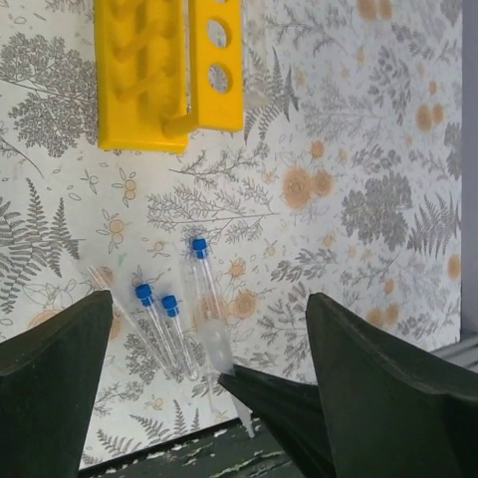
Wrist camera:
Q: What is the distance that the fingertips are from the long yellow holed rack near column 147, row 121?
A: about 24.3 cm
